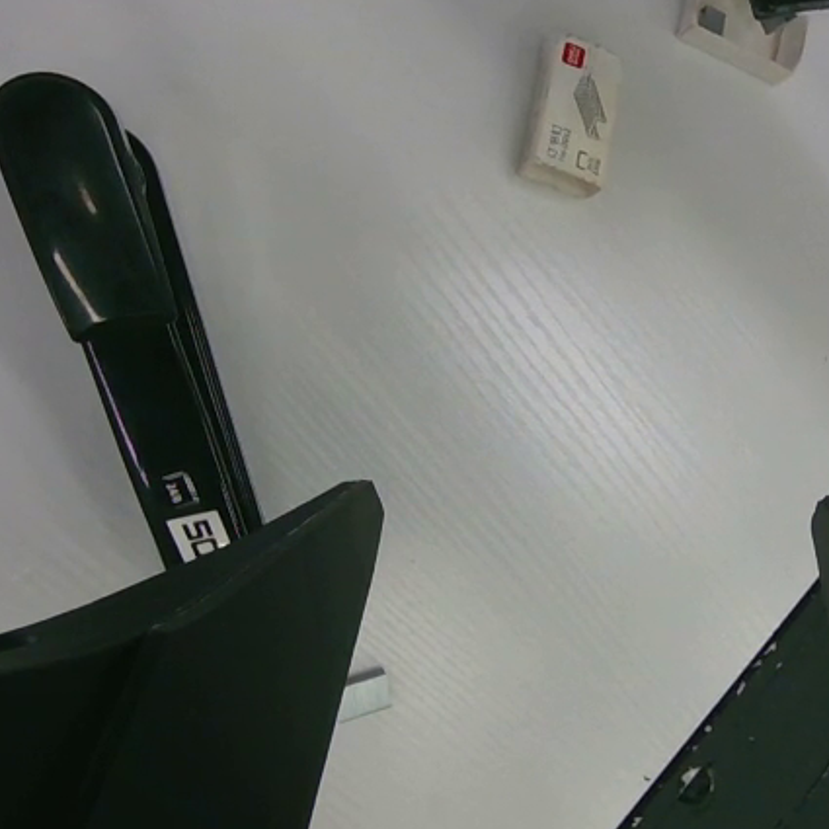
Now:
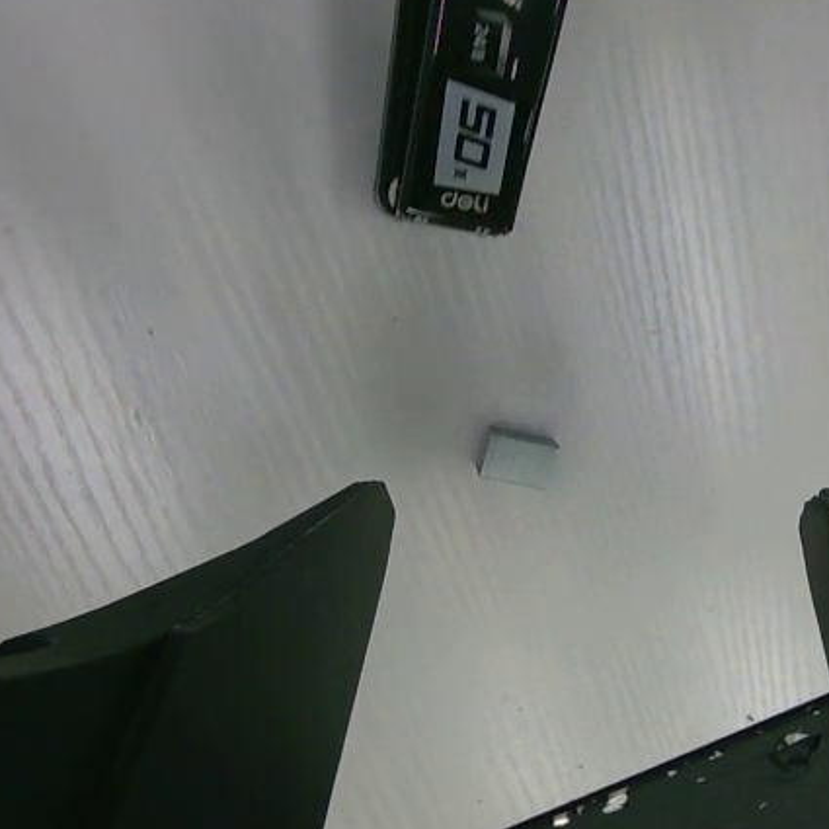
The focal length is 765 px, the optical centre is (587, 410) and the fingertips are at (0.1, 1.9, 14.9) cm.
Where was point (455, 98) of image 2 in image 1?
[176, 526]
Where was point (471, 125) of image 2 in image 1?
[195, 535]
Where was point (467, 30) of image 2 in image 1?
[162, 491]
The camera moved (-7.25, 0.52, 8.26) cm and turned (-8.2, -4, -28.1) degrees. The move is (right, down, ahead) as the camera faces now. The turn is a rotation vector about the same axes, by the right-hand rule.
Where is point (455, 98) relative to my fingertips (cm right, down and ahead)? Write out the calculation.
Match in image 1: (176, 526)
Lens distortion: small
Without the rotation = (176, 526) rotated by (8.2, 4, 28.1) degrees = (258, 230)
Disparity in x = 258 − 455 = -197 px
Pixels from centre = 258 − 587 = -329 px
Depth = (focal length × move right − pixels from centre × move ahead) ÷ disparity = (765 × (-7.25) − (-329) × 8.26) ÷ (-197) = (-5546.25 − (-2717.54)) ÷ (-197) = -2828.71 ÷ (-197) = 14.4 cm
Right of the camera = (x − centre x) × depth ÷ focal length = (455 − 587) × 14.4 ÷ 765 = -2.5 cm
Down from the camera = (y − centre y) × depth ÷ focal length = (98 − 410) × 14.4 ÷ 765 = -5.9 cm
From the fingertips = (right, down, depth) − fingertips = (-2.5, -5.9, 14.4) − (0.1, 1.9, 14.9) = (-2.6, -7.8, -0.5) cm
Would closing now pinch that exact spot? no
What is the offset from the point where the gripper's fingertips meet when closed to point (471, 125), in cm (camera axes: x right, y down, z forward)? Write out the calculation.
Match in image 1: (195, 535)
Lens distortion: small
Without the rotation = (195, 535) rotated by (8.2, 4, 28.1) degrees = (271, 246)
Disparity in x = 271 − 471 = -200 px
Pixels from centre = 271 − 587 = -316 px
Depth = (focal length × move right − pixels from centre × move ahead) ÷ disparity = (765 × (-7.25) − (-316) × 8.26) ÷ (-200) = (-5546.25 − (-2610.16)) ÷ (-200) = -2936.09 ÷ (-200) = 14.7 cm
Right of the camera = (x − centre x) × depth ÷ focal length = (471 − 587) × 14.7 ÷ 765 = -2.2 cm
Down from the camera = (y − centre y) × depth ÷ focal length = (125 − 410) × 14.7 ÷ 765 = -5.5 cm
From the fingertips = (right, down, depth) − fingertips = (-2.2, -5.5, 14.7) − (0.1, 1.9, 14.9) = (-2.3, -7.4, -0.2) cm
Would closing now pinch that exact spot? no
